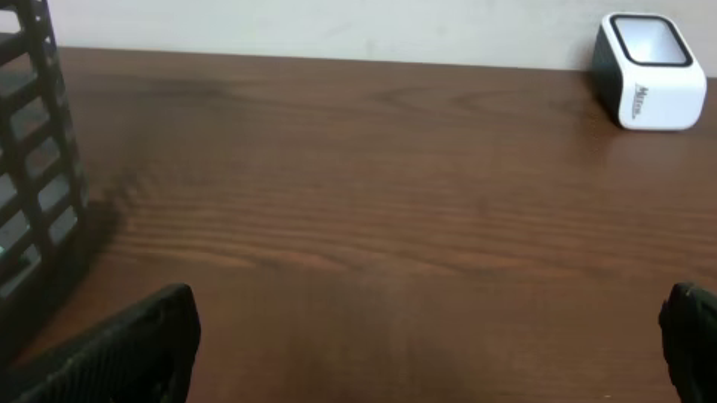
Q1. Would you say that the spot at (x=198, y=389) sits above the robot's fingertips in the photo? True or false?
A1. false

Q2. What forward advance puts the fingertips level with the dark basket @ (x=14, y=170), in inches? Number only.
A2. 4.9

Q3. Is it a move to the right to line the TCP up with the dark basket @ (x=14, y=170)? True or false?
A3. false

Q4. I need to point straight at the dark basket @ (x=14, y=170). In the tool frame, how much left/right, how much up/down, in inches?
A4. left by 7.6, then down by 1.6

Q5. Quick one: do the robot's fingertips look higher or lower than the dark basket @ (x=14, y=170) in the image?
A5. lower

